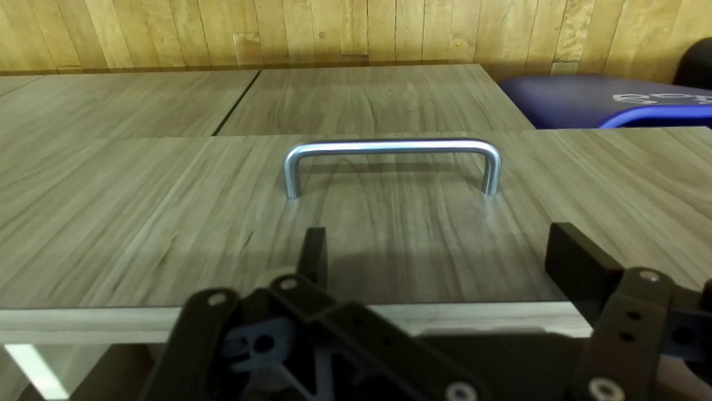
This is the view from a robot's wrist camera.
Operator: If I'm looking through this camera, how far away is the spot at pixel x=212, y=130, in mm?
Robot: approximately 559 millimeters
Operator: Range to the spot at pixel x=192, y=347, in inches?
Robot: approximately 3.6 inches
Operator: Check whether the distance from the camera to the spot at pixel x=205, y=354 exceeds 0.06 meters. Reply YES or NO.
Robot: YES
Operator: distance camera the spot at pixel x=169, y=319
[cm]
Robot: approximately 16.7 centimeters
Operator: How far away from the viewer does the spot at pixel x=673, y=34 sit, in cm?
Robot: approximately 87.2 centimeters
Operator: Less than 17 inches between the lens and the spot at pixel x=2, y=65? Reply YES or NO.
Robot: NO
